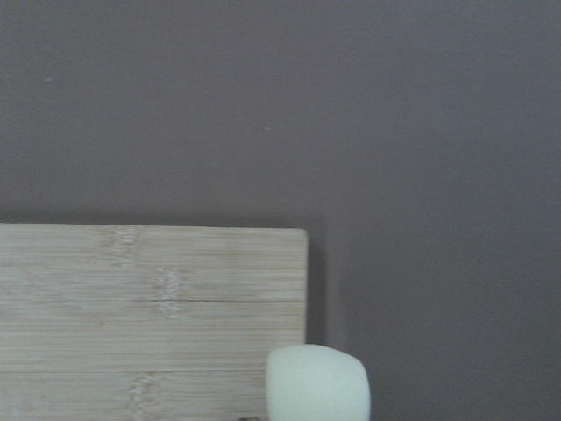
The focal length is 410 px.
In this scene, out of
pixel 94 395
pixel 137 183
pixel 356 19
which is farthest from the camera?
pixel 356 19

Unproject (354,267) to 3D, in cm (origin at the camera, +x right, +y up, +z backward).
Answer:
(3.8, -2.8, -21.1)

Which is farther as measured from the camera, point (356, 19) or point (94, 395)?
point (356, 19)

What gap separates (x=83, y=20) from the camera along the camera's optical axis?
214 mm

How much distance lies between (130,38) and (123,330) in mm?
149

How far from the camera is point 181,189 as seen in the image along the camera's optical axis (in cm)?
20.8

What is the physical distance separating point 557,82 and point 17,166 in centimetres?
29.7

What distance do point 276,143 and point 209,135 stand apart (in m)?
0.04

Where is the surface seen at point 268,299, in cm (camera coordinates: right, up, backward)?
(-0.6, -4.0, -18.8)

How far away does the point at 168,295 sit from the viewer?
18.4 centimetres

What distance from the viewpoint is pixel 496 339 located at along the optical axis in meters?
0.21

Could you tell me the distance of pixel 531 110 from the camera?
231 millimetres

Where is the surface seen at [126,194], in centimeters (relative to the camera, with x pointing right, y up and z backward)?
(-7.8, 0.9, -20.5)

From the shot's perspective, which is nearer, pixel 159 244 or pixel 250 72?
pixel 159 244

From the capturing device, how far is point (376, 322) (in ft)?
0.68

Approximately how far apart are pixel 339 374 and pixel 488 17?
0.719ft

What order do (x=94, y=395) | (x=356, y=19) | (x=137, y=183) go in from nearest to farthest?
1. (x=94, y=395)
2. (x=137, y=183)
3. (x=356, y=19)

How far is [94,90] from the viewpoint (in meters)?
0.21

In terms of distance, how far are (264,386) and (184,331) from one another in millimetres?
43

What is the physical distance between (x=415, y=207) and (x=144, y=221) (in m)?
0.14

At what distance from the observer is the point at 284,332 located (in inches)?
7.35

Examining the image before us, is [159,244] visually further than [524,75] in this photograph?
No

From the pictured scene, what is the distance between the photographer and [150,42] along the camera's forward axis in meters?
0.22
